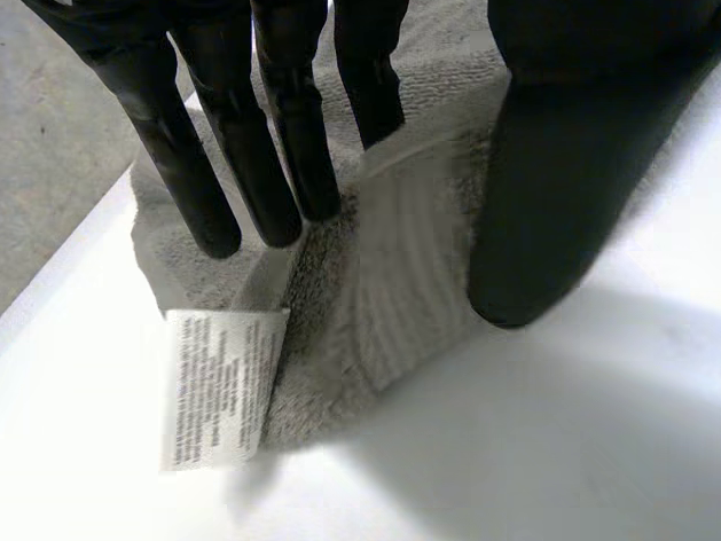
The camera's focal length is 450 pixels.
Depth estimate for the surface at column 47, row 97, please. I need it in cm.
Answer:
55.7 centimetres.
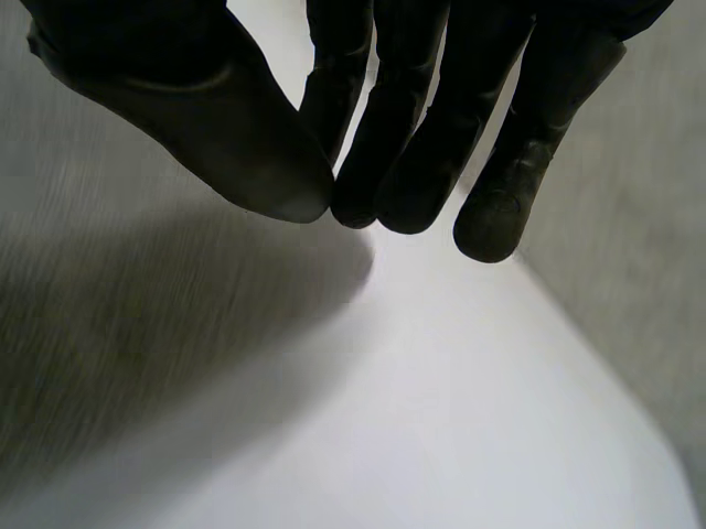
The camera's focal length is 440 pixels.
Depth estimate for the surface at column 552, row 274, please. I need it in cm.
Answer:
61.8 centimetres.
